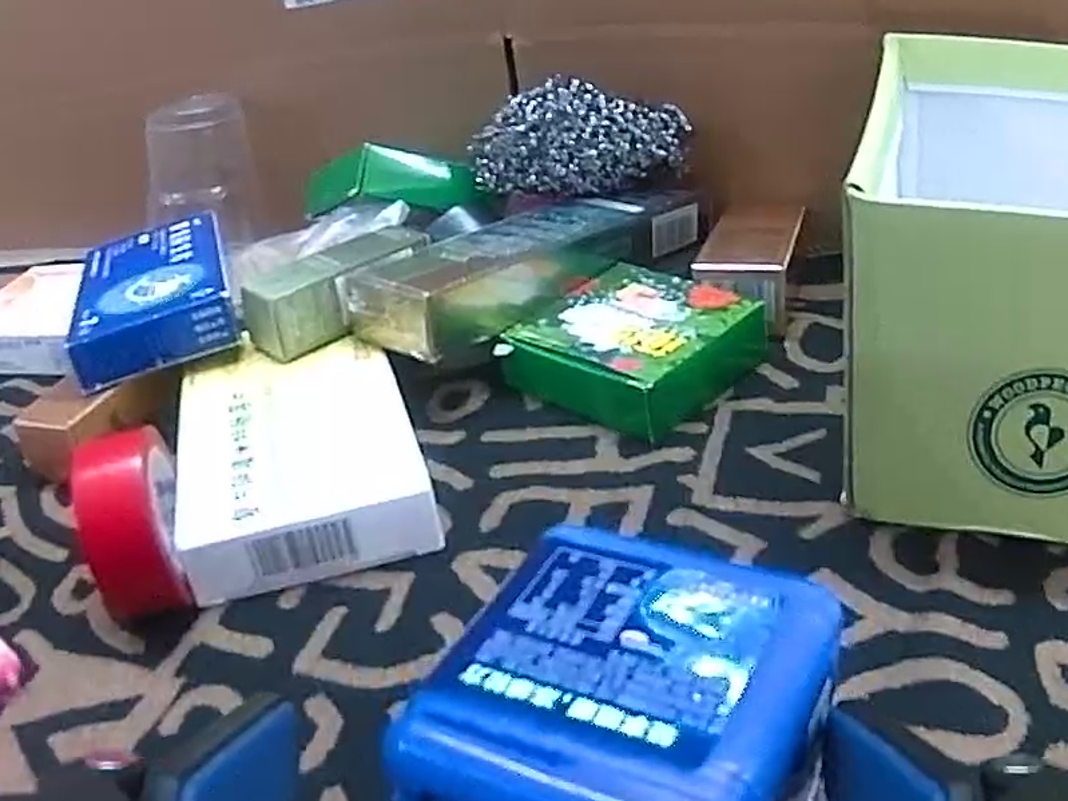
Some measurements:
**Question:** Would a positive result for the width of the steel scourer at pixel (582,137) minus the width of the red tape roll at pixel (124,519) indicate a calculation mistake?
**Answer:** no

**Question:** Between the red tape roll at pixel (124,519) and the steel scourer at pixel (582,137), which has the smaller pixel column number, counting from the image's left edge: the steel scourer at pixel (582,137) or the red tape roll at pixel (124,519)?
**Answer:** the red tape roll

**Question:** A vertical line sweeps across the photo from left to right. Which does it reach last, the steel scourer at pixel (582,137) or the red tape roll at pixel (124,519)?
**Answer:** the steel scourer

